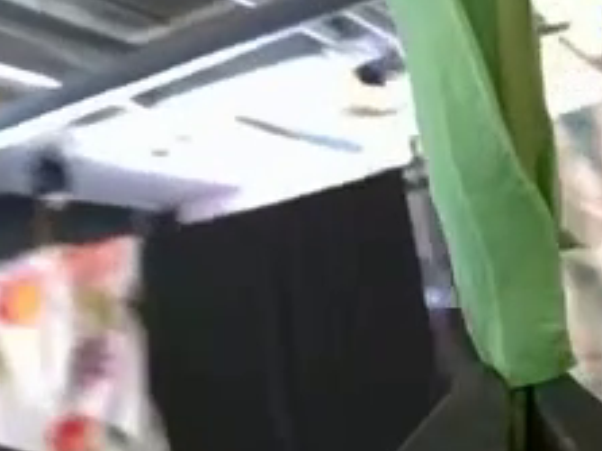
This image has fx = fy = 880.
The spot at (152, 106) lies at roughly 5.0 metres from the camera.
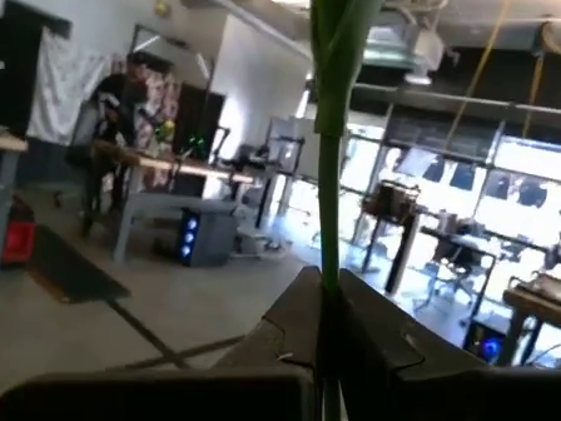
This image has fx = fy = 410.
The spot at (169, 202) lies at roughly 3.4 metres from the camera.
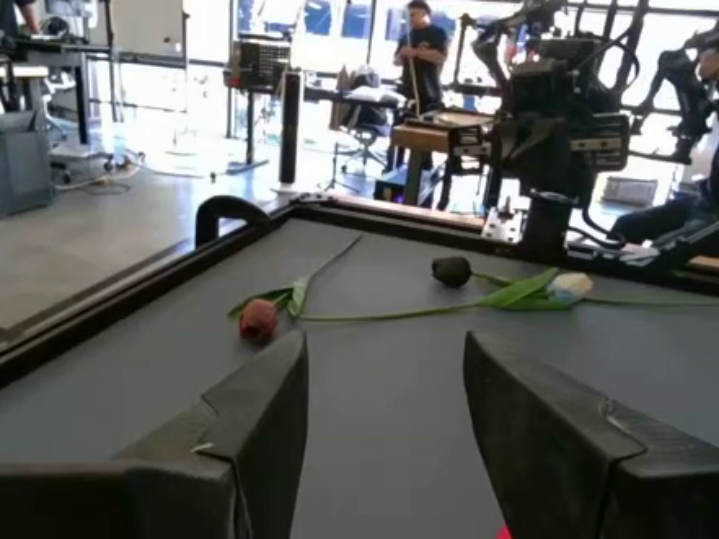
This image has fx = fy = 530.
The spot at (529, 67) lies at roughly 0.6 metres from the camera.
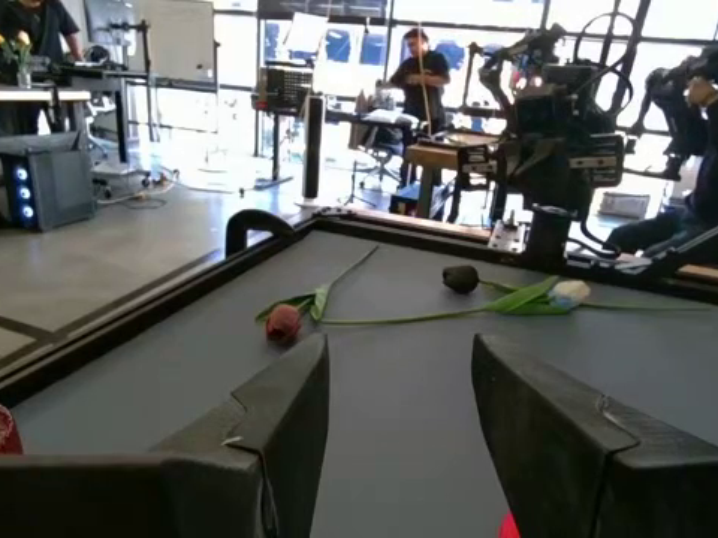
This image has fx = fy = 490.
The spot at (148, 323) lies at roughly 0.5 metres from the camera.
